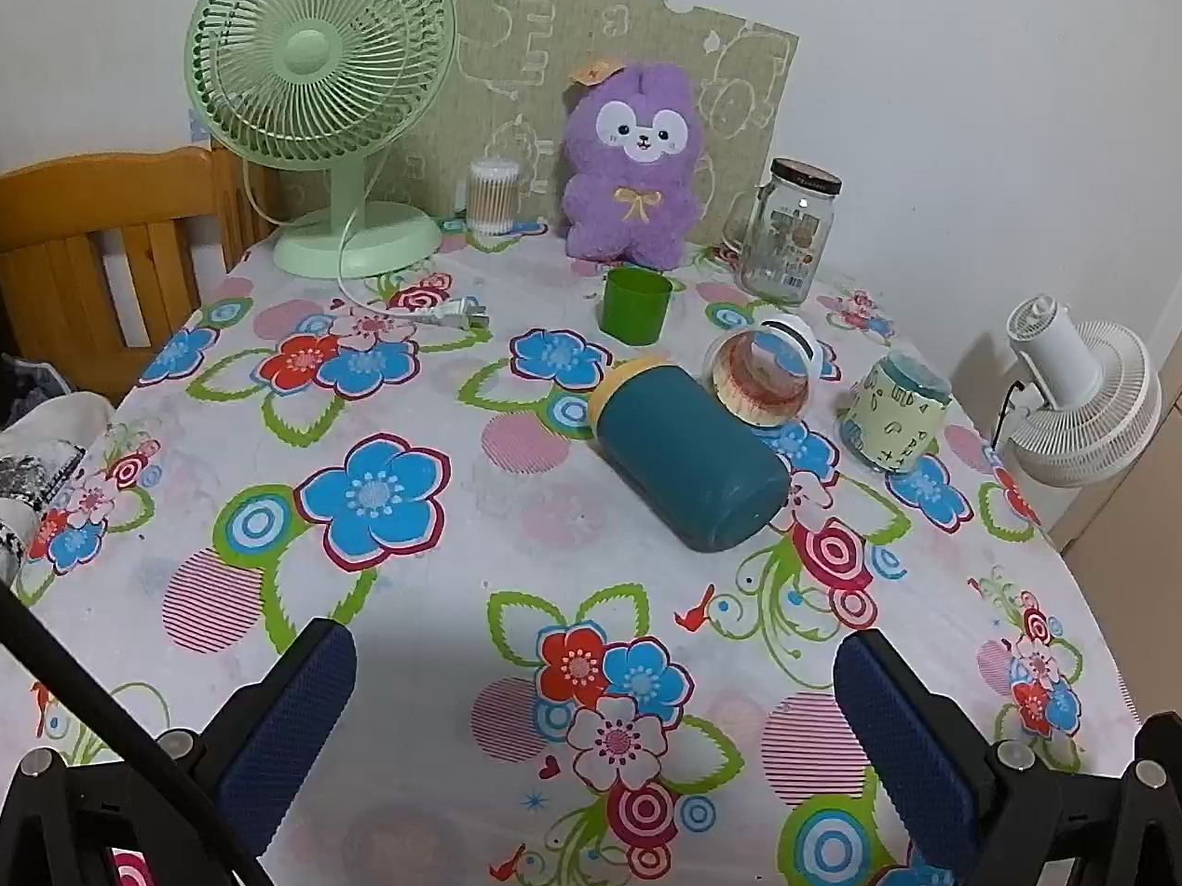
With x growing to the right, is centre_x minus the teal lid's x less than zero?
Yes

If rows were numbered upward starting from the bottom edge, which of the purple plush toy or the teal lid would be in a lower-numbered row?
The teal lid

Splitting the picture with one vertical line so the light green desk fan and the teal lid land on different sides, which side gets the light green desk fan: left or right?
Left

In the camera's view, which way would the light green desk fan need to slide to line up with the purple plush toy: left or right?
Right

